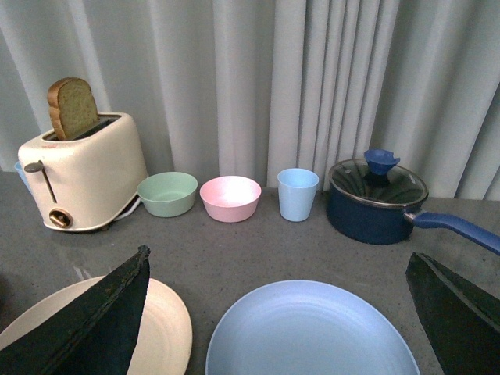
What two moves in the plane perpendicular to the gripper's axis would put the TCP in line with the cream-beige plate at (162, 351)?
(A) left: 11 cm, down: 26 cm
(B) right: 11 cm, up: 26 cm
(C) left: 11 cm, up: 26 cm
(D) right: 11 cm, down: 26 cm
A
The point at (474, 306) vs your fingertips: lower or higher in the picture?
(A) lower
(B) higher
A
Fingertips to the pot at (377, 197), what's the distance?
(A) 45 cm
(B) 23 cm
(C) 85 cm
A
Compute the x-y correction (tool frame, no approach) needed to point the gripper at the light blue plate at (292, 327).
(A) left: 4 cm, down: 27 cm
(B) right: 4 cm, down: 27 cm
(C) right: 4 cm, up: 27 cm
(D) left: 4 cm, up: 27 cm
B
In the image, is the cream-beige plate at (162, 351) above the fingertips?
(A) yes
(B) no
B
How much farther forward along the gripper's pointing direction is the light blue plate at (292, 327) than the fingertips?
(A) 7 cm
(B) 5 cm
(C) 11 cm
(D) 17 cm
D
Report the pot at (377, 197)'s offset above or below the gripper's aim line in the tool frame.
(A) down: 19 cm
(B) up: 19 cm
A
